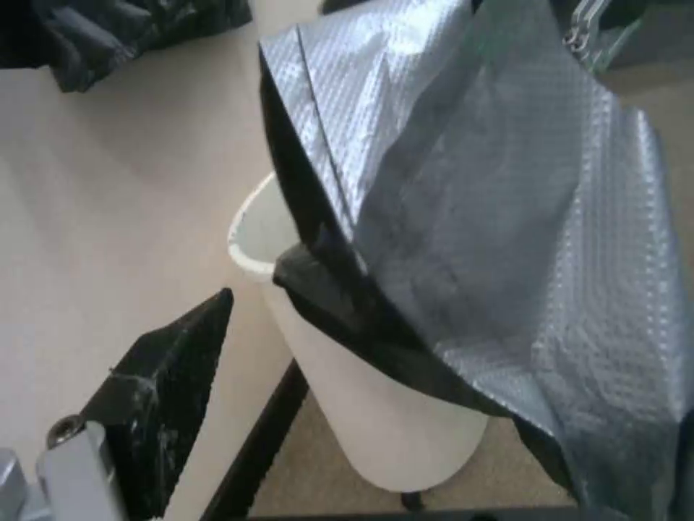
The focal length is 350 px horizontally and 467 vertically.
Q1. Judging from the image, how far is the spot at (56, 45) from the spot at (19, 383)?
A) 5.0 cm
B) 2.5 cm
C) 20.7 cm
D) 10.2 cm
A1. C

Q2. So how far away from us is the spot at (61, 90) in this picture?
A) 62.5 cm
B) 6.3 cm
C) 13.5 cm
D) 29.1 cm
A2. D

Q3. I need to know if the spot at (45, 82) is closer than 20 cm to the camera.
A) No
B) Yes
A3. A

